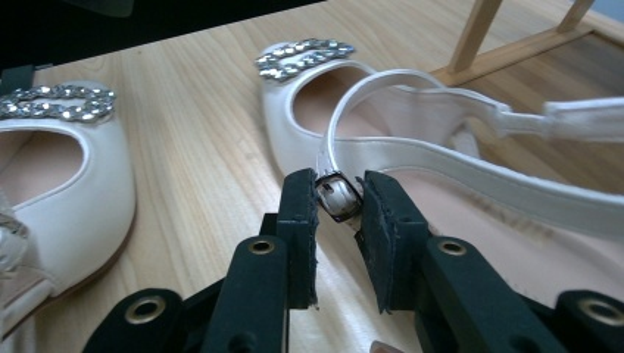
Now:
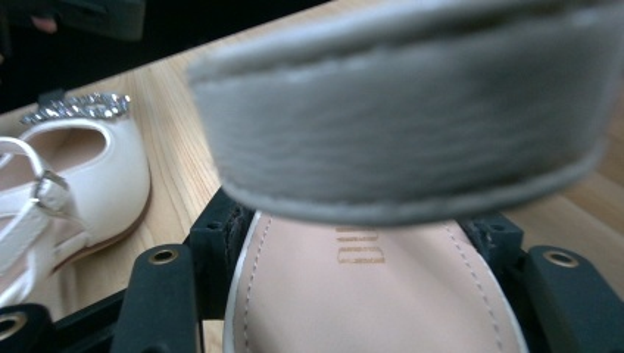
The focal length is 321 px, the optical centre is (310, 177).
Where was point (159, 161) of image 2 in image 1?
[147, 171]
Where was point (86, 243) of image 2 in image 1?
[49, 293]
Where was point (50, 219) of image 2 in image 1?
[1, 282]
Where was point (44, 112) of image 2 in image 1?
[5, 107]
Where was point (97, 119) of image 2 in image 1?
[73, 123]
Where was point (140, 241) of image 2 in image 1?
[120, 278]
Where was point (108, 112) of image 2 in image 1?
[87, 115]
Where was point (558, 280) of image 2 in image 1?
on the gripper
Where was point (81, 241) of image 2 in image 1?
[43, 294]
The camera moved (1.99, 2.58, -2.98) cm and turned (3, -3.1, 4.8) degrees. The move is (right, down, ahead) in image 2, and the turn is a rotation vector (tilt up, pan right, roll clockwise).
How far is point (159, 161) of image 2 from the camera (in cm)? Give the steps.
In image 1: (147, 171)
Lens distortion: small
Without the rotation = (147, 171) rotated by (-3, 3.1, -4.8) degrees = (169, 200)
Disparity in y = 200 - 161 = 39 px
Pixels from centre = 200 - 177 = 23 px
Depth = (focal length * move down - pixels from centre * move ahead) / disparity = (321 * 2.58 - 23 * (-2.98)) / 39 = (828.18 - (-68.54)) / 39 = 896.72 / 39 = 23.0 cm
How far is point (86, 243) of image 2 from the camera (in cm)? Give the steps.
In image 1: (49, 293)
Lens distortion: small
Without the rotation = (49, 293) rotated by (-3, 3.1, -4.8) degrees = (82, 328)
Disparity in y = 328 - 243 = 85 px
Pixels from centre = 328 - 177 = 151 px
Depth = (focal length * move down - pixels from centre * move ahead) / disparity = (321 * 2.58 - 151 * (-2.98)) / 85 = (828.18 - (-449.98)) / 85 = 1278.16 / 85 = 15.0 cm
